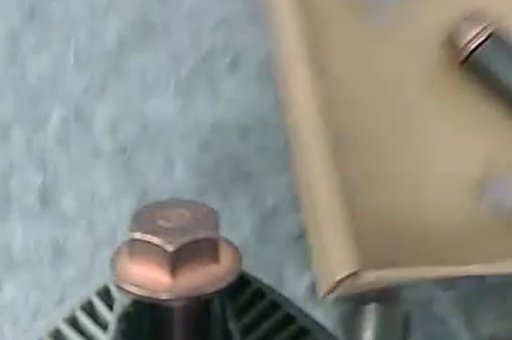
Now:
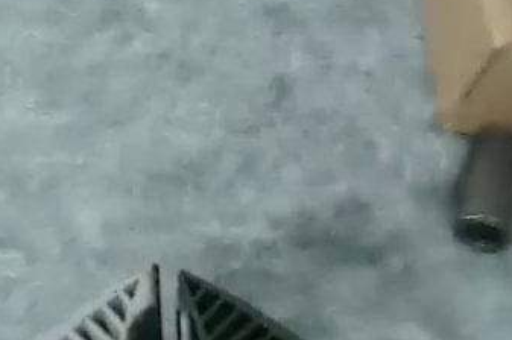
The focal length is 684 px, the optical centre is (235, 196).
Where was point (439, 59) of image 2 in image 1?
[308, 218]
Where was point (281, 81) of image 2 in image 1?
hidden
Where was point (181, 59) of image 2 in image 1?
[57, 291]
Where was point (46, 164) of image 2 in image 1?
out of view
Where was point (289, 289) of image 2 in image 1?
out of view
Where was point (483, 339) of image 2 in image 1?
out of view
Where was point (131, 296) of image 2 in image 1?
on the gripper
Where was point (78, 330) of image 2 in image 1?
on the gripper
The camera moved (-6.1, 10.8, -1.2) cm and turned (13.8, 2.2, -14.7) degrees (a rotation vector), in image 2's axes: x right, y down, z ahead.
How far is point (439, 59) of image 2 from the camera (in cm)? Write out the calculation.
Match in image 1: (308, 218)
Lens distortion: small
With the camera's turn undone = (308, 218) rotated by (-13.8, -2.2, 14.7) degrees = (254, 401)
Disparity in y = 401 - 59 = 342 px
Pixels from centre = 401 - 196 = 205 px
Depth = (focal length * move down - pixels from centre * move ahead) / disparity = (684 * 10.8 - 205 * (-1.2)) / 342 = (7387.2 - (-246)) / 342 = 7633.2 / 342 = 22.3 cm
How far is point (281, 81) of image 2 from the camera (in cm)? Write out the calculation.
Match in image 1: hidden, so can't triangulate
Depth ≈ 21.9 cm
